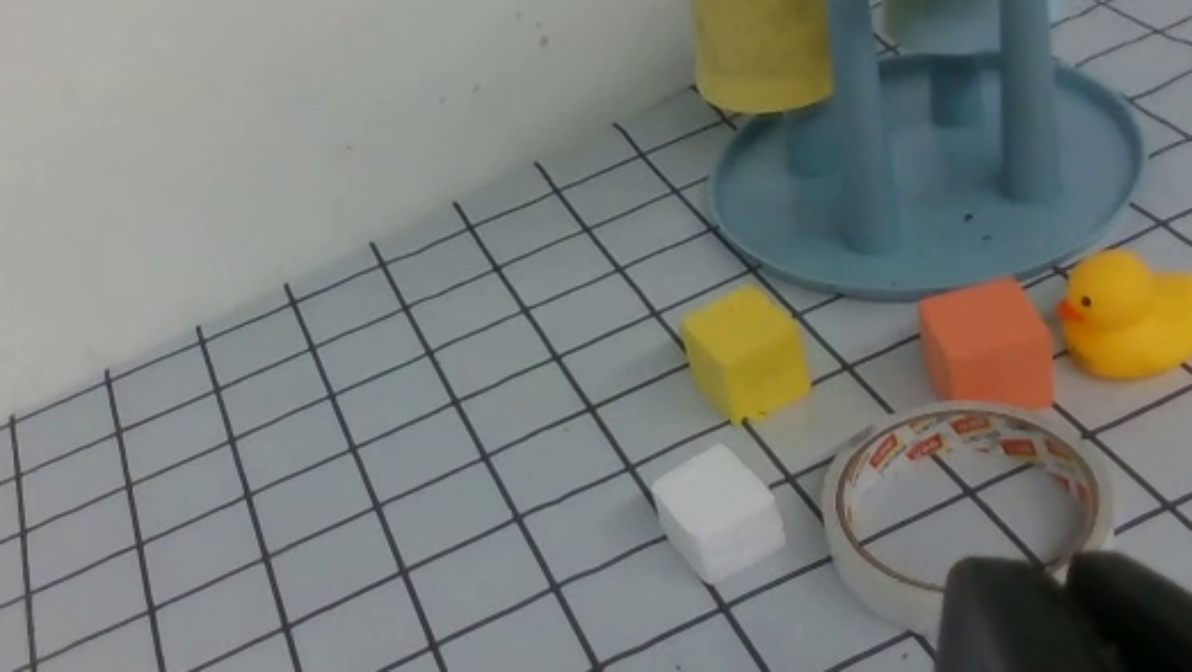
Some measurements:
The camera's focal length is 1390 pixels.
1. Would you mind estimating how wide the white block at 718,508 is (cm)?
Around 3.7 centimetres.
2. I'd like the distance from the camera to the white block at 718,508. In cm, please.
Around 47.5 centimetres.
